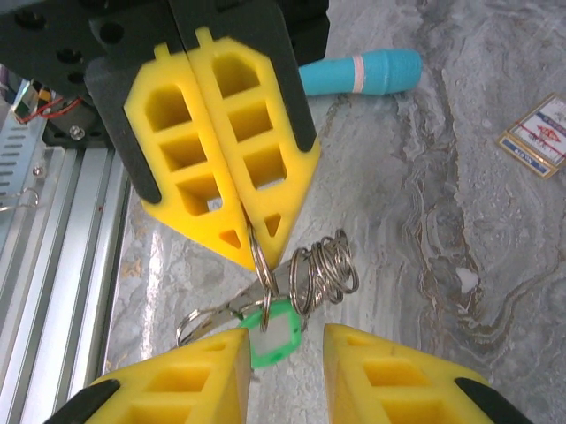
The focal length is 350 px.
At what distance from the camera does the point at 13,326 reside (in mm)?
265

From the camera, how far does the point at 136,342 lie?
0.26m

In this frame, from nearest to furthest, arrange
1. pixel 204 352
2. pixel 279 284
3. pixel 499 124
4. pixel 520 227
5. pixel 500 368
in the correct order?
pixel 204 352 < pixel 279 284 < pixel 500 368 < pixel 520 227 < pixel 499 124

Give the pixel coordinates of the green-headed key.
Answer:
(276, 342)

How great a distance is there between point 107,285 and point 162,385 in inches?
9.67

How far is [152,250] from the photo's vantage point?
0.29 metres

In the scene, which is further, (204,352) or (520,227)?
(520,227)

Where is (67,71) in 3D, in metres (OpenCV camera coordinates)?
(-0.065, -0.042, 0.103)

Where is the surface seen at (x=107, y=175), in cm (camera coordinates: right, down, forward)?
(-17.0, -3.6, 33.1)

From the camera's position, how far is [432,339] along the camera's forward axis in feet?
0.88

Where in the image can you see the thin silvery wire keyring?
[259, 269]

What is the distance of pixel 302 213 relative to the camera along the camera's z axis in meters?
0.31

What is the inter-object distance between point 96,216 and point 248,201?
0.27m

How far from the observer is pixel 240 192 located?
0.09m

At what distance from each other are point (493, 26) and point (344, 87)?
244 millimetres

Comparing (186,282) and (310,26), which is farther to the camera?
(186,282)

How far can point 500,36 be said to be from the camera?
1.401 feet

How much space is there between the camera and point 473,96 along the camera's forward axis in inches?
15.01

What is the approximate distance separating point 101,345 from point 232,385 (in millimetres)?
243
